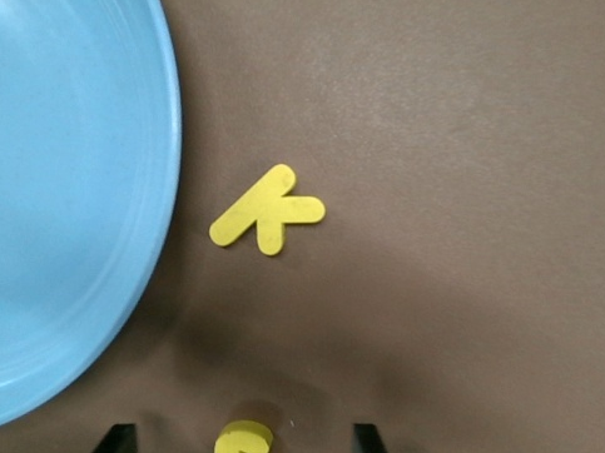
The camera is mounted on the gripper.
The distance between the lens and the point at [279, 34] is 6 inches.
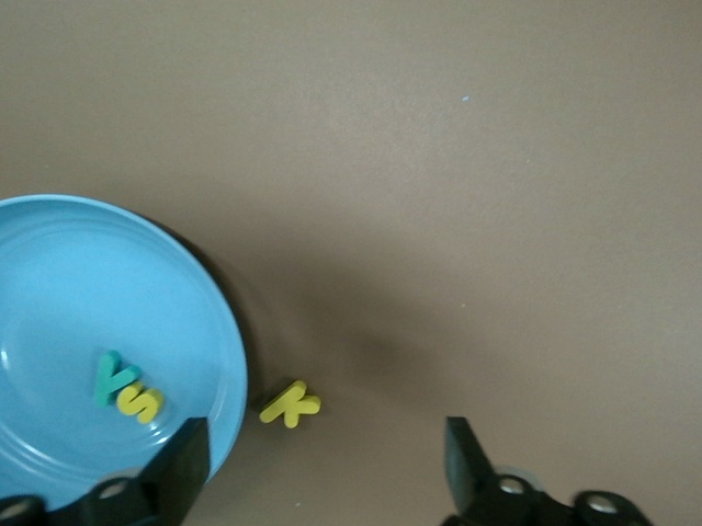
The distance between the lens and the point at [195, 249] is 10 inches.
